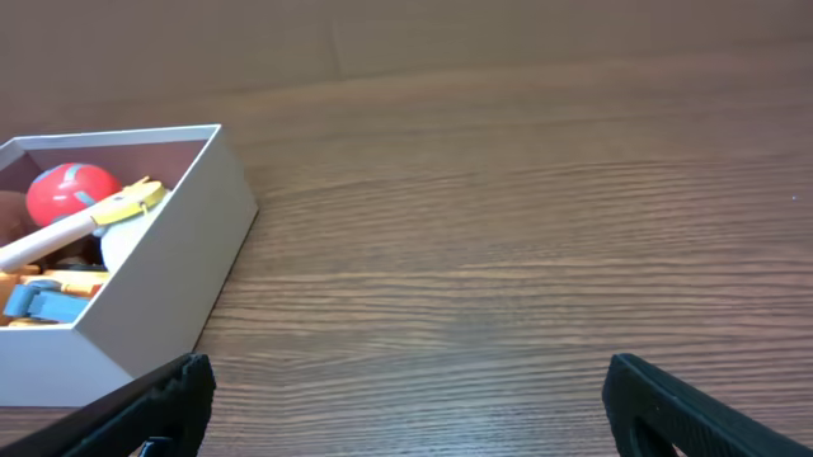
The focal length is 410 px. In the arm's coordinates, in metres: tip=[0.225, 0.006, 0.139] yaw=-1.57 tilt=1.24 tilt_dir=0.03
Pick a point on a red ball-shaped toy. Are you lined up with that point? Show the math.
Red ball-shaped toy: pixel (74, 184)
Where the gripper would land if it went straight down: below the picture
Gap right in the picture ≈ -0.245 m
Gap up in the picture ≈ 0.186 m
Picture right, in the arm's axes = (cos(yaw), sin(yaw)) = (cos(-1.57), sin(-1.57)) = (0.001, -1.000)
Picture up, in the arm's axes = (-sin(yaw), cos(yaw)) = (1.000, 0.001)
Move = gap right × picture right + gap up × picture up = -0.245 × (0.001, -1.000) + 0.186 × (1.000, 0.001) = (0.186, 0.245) m
Target = tip + move = (0.225, 0.006) + (0.186, 0.245) = (0.411, 0.251) m
Length of the move = √(0.186² + 0.245²) = 0.308 m
Lined up (within 0.02 m)? 0.308 ≥ 0.02, so no
